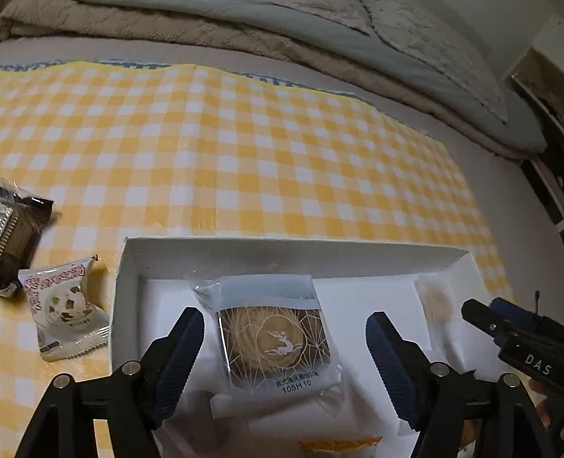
Estimate the camera's range to the spot at (371, 28). A rough figure will do.
19 in.

The spot at (508, 352) is how far from the camera? A rough figure will do.
5 in.

Is it the spot at (120, 414) or the spot at (182, 434) that's farther from the camera?
The spot at (182, 434).

Which is at less depth: the spot at (134, 307) or the spot at (363, 86)?
The spot at (134, 307).

quick q: the spot at (355, 315) under 10 in from the cam? Return a boolean.
True

How far apart are the spot at (134, 307) and the spot at (355, 315) in real space, point to point? A rough figure will do.
6 in.

